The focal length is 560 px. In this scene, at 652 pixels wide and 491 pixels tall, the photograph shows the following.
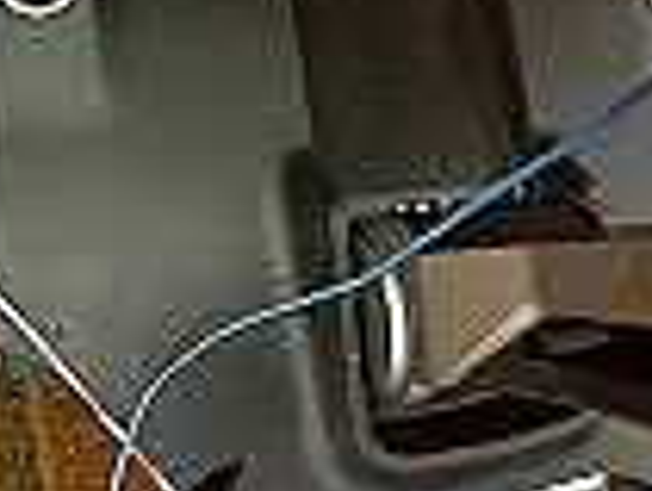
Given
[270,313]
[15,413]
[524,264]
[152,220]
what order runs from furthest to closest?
[15,413] > [152,220] > [270,313] > [524,264]

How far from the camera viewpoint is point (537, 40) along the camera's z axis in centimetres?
48.1

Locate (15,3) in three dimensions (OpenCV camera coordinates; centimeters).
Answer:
(-19.8, -15.4, 36.3)

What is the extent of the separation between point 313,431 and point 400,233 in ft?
0.47

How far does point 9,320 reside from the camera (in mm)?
355

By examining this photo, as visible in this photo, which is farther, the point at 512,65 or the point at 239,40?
the point at 512,65

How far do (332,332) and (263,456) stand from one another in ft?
0.30

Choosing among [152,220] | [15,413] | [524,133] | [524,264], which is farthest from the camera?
[15,413]

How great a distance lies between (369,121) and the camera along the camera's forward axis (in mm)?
456

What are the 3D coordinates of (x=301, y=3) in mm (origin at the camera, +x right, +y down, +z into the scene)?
(-20, -200, 466)

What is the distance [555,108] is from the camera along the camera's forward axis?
478mm

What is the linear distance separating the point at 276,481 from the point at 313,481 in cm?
2.5

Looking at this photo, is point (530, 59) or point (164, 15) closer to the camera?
point (164, 15)

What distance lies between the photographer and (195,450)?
35.8 cm

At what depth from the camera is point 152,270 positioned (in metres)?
0.37

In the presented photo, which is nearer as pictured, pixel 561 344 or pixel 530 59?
pixel 561 344

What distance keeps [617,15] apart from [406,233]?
1.111 feet

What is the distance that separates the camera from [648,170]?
50.1 centimetres

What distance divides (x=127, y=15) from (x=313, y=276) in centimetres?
22.0

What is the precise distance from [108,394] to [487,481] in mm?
271

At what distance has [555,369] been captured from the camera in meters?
0.24

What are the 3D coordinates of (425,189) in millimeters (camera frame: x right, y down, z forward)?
(80, -45, 456)

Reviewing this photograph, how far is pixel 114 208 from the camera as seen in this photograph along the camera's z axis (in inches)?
14.62
